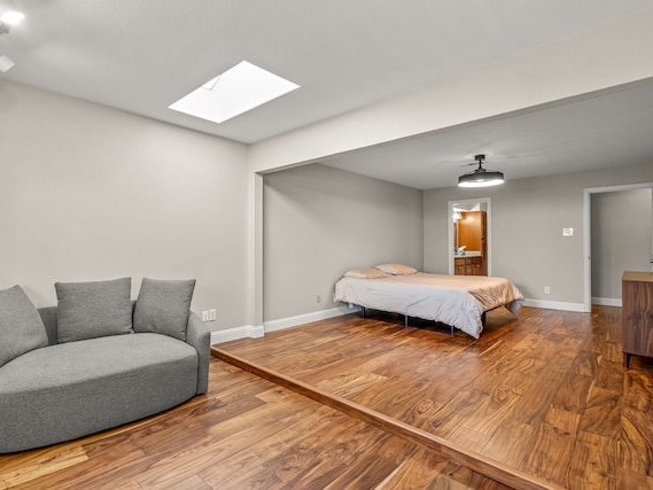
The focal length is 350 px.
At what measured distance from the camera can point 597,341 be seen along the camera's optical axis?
3.96 metres

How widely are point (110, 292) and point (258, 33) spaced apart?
2280mm

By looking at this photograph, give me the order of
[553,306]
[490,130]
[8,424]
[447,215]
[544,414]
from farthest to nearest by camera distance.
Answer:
[447,215], [553,306], [490,130], [544,414], [8,424]

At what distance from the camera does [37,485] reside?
5.37ft

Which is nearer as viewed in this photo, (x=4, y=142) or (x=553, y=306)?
(x=4, y=142)

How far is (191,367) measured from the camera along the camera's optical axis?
250cm

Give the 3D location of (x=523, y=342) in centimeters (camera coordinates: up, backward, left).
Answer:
(-110, -394, -222)

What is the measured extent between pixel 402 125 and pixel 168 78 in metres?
1.85

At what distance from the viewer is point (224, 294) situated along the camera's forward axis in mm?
4017

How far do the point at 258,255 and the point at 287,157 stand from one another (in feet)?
4.04

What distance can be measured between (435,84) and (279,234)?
8.75 ft

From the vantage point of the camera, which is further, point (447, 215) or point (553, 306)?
point (447, 215)

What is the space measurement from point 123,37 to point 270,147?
6.51ft

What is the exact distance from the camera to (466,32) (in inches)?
80.7

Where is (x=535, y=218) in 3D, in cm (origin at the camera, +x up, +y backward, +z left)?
(46, -613, -366)

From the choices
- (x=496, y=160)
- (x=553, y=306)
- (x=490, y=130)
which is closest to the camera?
(x=490, y=130)

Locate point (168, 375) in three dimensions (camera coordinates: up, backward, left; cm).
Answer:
(-89, -237, 108)

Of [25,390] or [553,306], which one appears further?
[553,306]

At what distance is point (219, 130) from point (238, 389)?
2.61 meters

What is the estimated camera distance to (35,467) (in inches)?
70.0

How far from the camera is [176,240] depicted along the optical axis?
11.8 feet

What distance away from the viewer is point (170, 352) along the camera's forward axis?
2.45 metres

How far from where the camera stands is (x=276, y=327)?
178 inches
